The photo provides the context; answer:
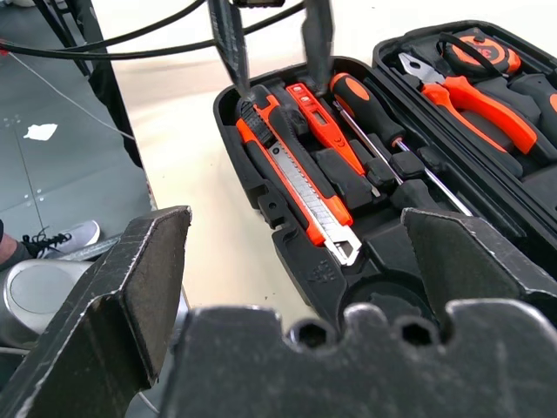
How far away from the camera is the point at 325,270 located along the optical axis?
194 millimetres

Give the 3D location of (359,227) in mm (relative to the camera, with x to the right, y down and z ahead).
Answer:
(54, 14, 221)

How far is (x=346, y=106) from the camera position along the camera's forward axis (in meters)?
0.277

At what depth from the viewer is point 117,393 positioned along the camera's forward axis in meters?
0.061

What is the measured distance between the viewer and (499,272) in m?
0.063

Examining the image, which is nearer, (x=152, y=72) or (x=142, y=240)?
(x=142, y=240)

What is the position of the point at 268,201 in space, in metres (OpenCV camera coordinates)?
(-0.004, -0.003, 0.216)

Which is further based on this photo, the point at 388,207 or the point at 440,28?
the point at 440,28

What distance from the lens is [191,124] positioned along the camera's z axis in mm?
292

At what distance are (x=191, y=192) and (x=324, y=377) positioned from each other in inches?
8.61

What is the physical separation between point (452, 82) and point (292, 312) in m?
0.221

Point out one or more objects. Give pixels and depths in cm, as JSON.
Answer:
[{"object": "small all-orange screwdriver", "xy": [320, 124], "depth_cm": 26.0}, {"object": "orange-and-black utility knife", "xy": [300, 178], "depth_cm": 23.0}]

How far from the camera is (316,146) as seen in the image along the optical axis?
0.865ft

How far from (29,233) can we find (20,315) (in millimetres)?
951

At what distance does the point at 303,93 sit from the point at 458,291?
0.764 feet

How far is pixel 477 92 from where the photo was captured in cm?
26.6

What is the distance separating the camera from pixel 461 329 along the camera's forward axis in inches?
1.95

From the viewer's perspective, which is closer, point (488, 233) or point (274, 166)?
point (488, 233)
